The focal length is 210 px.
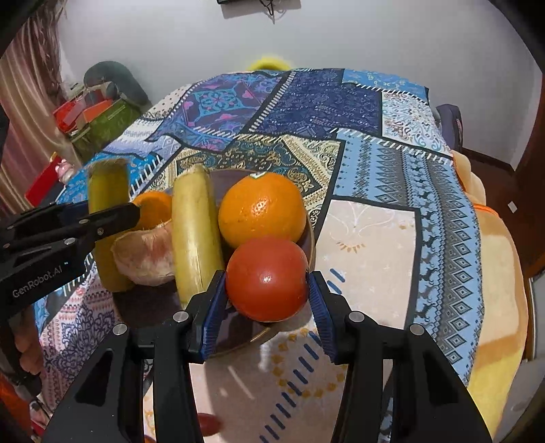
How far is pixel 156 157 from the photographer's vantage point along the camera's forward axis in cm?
27.7

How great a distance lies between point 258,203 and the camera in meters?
0.137

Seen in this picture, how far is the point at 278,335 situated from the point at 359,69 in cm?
125.4

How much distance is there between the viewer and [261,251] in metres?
0.111

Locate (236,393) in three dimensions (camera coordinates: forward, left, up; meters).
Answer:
(0.111, 0.021, -0.117)

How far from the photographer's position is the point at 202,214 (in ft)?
0.470

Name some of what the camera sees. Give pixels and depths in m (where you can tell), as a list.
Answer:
- peeled citrus [143, 252]: 0.140 m
- small red fruit [207, 424]
- held cane [107, 218]: 0.106 m
- red tomato [267, 278]: 0.102 m

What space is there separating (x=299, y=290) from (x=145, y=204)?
0.148 metres

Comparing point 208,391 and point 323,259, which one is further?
point 323,259

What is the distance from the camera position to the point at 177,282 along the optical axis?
133 mm

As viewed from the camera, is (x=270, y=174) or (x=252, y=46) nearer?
(x=270, y=174)

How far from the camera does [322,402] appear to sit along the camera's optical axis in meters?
0.102

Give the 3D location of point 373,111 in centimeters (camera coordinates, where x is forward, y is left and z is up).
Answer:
(27.9, -17.6, 18.9)

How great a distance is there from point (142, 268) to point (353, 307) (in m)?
0.158

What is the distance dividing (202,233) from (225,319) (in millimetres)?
62

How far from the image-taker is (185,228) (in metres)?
0.140

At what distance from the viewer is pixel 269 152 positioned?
10.64 inches

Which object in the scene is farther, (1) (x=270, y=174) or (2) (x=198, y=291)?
(1) (x=270, y=174)
